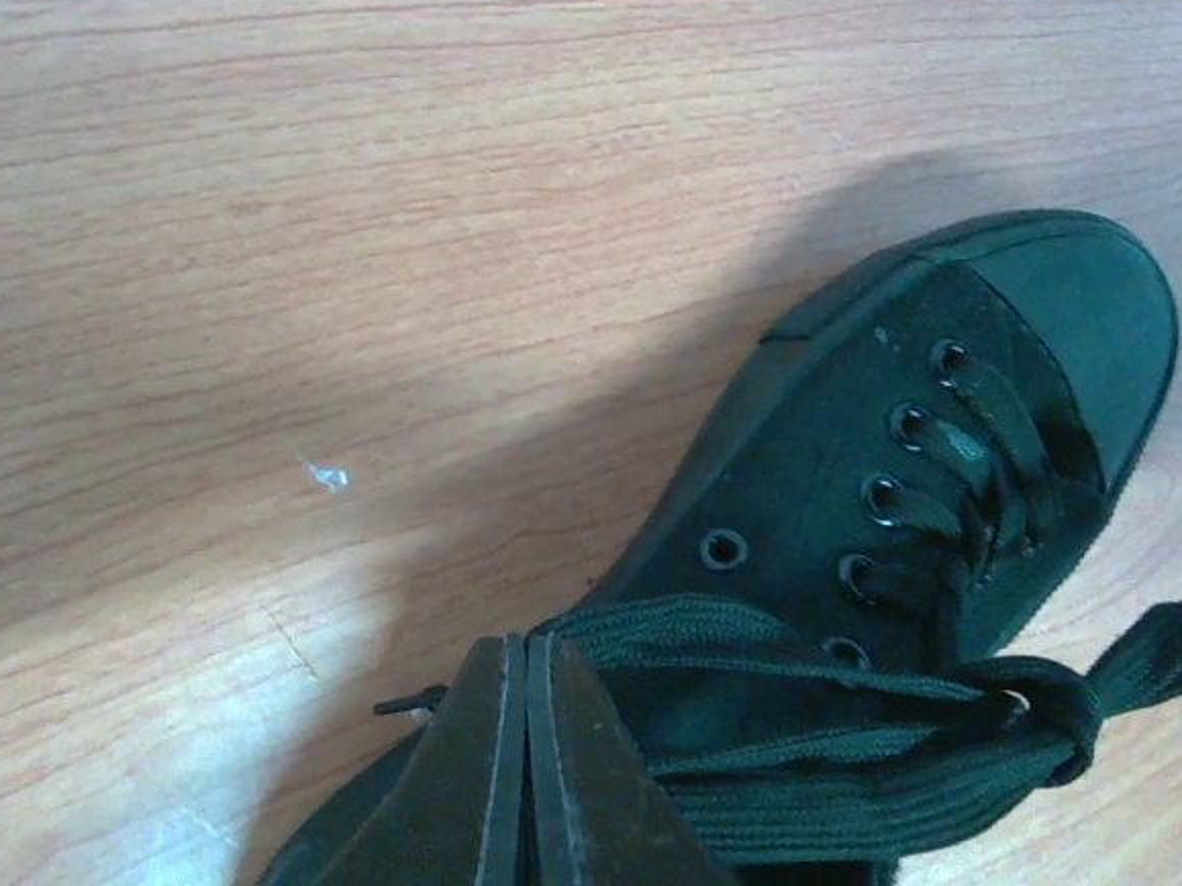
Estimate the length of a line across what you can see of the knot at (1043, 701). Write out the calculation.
Actual size ≈ 1.2 cm
Opposite edges: (1016, 724), (1078, 674)
Size in the image = √((1078 − 1016)² + (724 − 674)²) = 80 px
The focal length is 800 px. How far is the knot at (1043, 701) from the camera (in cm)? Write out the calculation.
Depth = focal length × actual size / size in the image = 800 × 1.2 / 80 = 12.0 cm
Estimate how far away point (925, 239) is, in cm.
17.7
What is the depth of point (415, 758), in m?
0.064
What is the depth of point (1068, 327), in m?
0.165
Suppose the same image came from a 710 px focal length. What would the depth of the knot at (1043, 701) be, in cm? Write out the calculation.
Depth = focal length × actual size / size in the image = 710 × 1.2 / 80 = 10.7 cm
